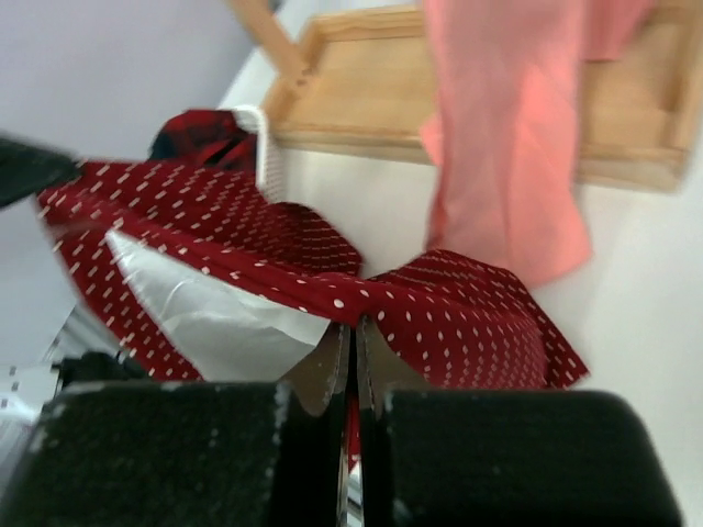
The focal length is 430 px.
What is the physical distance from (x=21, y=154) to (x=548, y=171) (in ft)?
1.364

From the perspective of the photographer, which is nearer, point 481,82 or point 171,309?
point 171,309

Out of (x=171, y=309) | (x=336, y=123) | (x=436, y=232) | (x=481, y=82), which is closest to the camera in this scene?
(x=171, y=309)

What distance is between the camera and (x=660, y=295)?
38.7 centimetres

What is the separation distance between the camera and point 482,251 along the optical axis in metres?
0.434

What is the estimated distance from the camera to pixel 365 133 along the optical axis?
0.576m

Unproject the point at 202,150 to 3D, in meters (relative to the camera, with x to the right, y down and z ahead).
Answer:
(-0.242, -0.192, 0.667)

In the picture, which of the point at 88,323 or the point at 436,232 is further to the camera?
the point at 88,323

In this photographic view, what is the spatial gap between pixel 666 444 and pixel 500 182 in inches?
10.23

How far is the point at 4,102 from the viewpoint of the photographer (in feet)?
2.010

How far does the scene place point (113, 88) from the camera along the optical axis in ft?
2.352

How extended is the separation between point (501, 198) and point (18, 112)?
0.695 m

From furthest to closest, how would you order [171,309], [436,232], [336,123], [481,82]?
[336,123] > [436,232] > [481,82] > [171,309]

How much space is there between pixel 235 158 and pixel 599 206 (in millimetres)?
480

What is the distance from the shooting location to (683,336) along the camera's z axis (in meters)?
0.368

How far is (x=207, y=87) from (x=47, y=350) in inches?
22.55

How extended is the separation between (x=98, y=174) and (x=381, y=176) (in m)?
0.357

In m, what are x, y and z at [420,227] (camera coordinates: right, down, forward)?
(0.075, -0.055, 0.518)

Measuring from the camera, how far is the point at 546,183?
1.358 feet

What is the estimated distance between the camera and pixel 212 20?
815 mm

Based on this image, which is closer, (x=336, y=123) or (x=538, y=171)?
(x=538, y=171)

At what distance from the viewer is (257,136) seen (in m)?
0.634

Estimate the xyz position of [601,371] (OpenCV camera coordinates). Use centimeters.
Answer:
(21.8, 8.7, 38.4)
